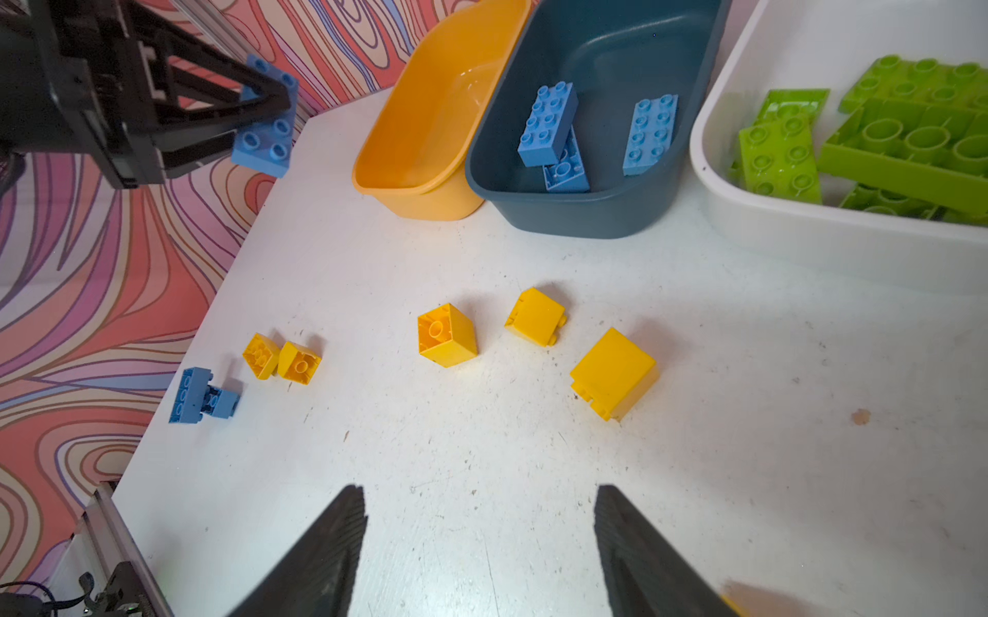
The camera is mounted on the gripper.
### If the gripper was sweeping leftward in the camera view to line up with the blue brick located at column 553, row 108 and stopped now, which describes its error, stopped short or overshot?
overshot

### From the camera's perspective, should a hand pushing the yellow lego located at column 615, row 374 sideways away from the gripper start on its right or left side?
left

